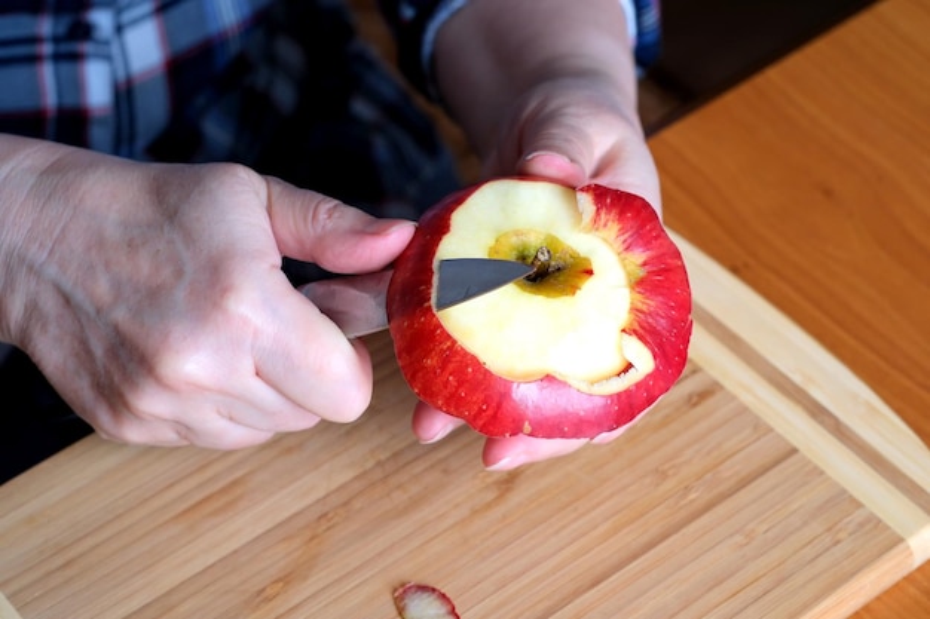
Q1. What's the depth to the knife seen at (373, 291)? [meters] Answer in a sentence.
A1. The distance between the lens and the knife seen at (373, 291) is 0.50 meters.

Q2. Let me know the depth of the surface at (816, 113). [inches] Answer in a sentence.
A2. The camera sees the surface at (816, 113) at a depth of 24 inches.

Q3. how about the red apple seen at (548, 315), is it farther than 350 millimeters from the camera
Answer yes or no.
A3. yes

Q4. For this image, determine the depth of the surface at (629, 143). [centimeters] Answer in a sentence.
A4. The surface at (629, 143) is at a depth of 54 centimeters.

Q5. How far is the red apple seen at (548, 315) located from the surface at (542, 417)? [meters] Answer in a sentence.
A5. The direct distance between the red apple seen at (548, 315) and the surface at (542, 417) works out to 0.03 meters.

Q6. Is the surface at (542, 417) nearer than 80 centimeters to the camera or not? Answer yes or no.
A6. yes

